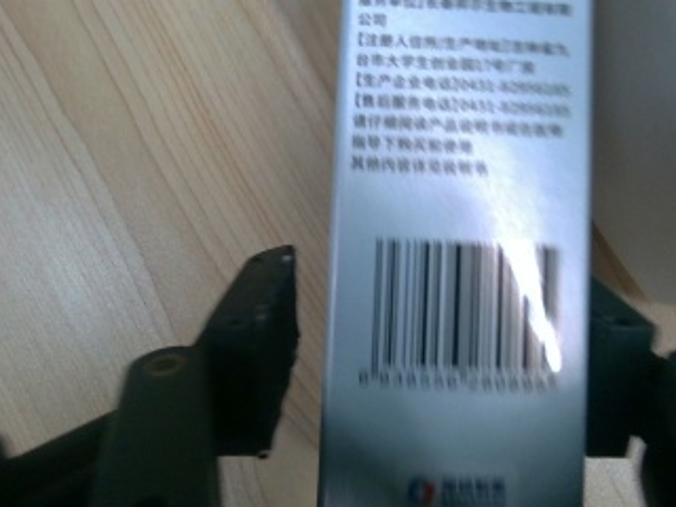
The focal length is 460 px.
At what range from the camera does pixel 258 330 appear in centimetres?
7.4

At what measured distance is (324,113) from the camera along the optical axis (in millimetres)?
151

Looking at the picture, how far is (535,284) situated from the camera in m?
0.059

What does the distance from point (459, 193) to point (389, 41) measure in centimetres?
2.8

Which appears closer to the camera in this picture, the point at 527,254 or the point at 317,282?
the point at 527,254

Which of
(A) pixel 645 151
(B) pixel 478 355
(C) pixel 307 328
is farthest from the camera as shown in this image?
(C) pixel 307 328

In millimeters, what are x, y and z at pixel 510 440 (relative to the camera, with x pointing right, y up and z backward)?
(26, -28, -68)

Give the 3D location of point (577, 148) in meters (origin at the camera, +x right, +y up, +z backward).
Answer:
(0.039, 0.017, -0.073)

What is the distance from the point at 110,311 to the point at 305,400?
6.8cm

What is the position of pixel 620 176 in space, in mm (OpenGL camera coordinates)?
(75, 21, -118)

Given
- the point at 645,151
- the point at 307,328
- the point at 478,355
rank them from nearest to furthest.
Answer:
1. the point at 478,355
2. the point at 645,151
3. the point at 307,328

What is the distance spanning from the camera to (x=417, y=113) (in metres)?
0.074

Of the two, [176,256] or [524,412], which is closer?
[524,412]

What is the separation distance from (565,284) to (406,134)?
0.034 metres

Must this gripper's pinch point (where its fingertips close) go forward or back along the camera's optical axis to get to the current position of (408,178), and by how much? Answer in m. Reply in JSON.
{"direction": "back", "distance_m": 0.038}

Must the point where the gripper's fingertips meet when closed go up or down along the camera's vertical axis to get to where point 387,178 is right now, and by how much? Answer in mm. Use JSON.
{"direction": "up", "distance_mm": 20}

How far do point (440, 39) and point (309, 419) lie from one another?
0.116 m

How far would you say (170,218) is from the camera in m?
0.150

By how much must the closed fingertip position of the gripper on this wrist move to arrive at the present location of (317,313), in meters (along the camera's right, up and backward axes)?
(-0.022, -0.011, -0.035)

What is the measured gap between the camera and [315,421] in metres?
0.145

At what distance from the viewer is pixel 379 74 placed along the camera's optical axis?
0.075m

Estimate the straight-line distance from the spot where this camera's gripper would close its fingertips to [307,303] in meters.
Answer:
0.044

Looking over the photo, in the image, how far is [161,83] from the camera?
6.08 inches

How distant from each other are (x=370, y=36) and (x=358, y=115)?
13 millimetres

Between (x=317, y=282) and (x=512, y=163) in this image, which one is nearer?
(x=512, y=163)

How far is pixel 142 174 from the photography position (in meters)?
0.151

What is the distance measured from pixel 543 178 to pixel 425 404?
0.041m
